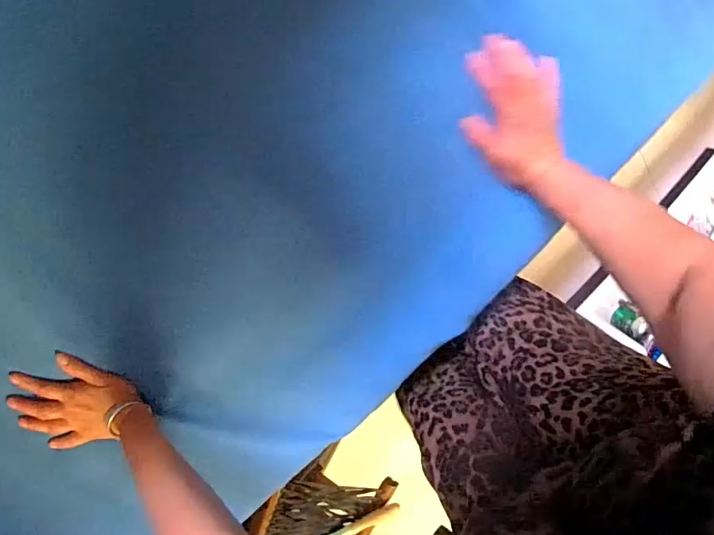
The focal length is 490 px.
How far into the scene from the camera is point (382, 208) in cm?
49.0

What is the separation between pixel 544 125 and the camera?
1.596ft

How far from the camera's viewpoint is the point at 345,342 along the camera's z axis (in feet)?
1.81

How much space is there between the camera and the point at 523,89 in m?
0.47

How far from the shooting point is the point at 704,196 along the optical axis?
1.09 m

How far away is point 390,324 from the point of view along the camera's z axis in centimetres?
55.0

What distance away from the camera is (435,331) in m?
0.57

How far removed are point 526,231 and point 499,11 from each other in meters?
0.25

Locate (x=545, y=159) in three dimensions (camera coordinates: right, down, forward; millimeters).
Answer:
(196, -113, 475)

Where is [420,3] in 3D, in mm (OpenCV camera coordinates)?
(52, -259, 428)

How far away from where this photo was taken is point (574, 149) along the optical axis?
544mm

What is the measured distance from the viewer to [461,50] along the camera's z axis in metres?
0.45

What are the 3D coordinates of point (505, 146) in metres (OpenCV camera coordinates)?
(0.153, -0.127, 0.482)
